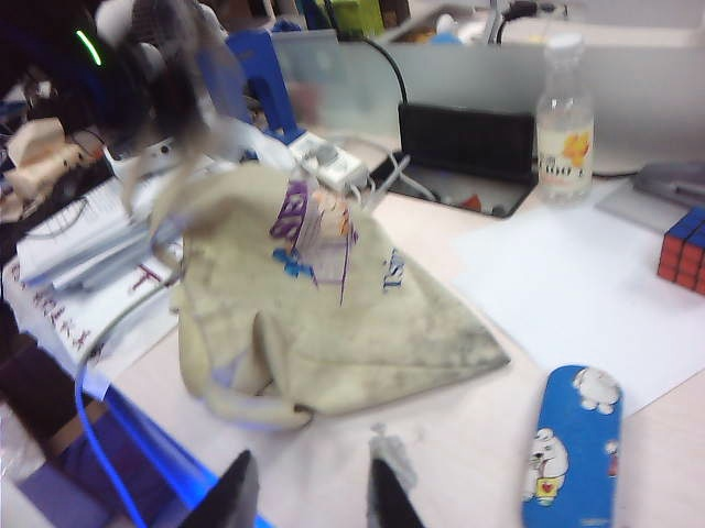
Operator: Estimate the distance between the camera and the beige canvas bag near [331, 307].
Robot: 53 centimeters.
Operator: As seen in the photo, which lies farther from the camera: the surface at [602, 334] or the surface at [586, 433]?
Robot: The surface at [602, 334].
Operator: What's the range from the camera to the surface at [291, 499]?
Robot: 45 centimeters.
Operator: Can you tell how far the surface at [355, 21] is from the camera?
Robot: 105 centimeters.
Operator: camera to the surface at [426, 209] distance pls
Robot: 72 centimeters.
